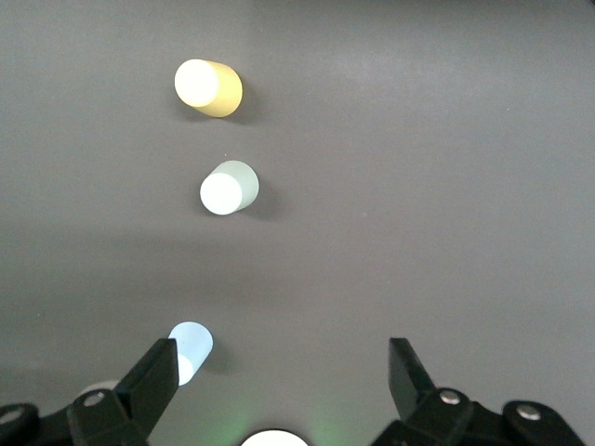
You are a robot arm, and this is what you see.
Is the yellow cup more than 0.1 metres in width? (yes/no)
No

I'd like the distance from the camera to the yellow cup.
0.443 metres

